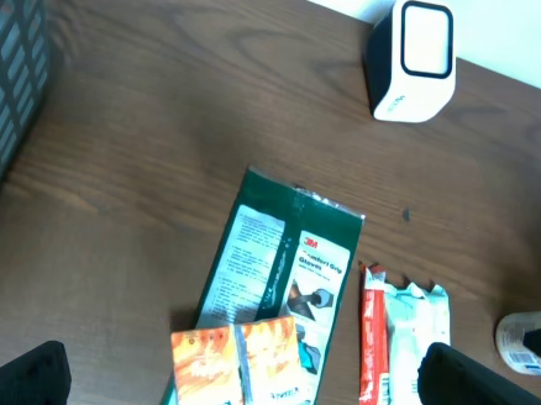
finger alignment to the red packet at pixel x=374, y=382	Right 132 millimeters / down 244 millimeters.
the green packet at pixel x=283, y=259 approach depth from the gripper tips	280 millimeters.
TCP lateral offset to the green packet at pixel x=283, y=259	Right 42 millimeters.
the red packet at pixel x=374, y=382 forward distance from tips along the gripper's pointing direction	216 millimeters.
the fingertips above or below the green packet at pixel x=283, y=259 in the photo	Below.
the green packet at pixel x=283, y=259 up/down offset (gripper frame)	Down 141 millimeters.
